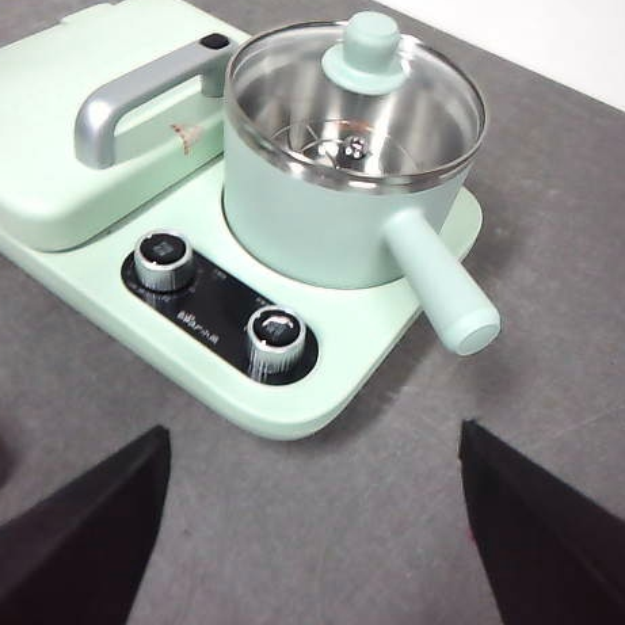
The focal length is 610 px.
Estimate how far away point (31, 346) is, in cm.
39.4
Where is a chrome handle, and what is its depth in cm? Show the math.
Position in the image: (205, 56)
Endpoints: (74, 145), (235, 44)
Size in the image = √((235 − 74)² + (145 − 44)²) = 190 px
Physical size ≈ 12.9 cm
Depth = focal length × physical size / size in the image = 610 × 12.9 / 190 = 41.4 cm
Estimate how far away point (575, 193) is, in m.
0.574
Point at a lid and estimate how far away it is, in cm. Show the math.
Position in the image: (350, 103)
Endpoints: (227, 103), (483, 103)
Size in the image = 483 − 227 = 256 px
Physical size ≈ 15.7 cm
Depth = focal length × physical size / size in the image = 610 × 15.7 / 256 = 37.4 cm
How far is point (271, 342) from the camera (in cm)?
33.3
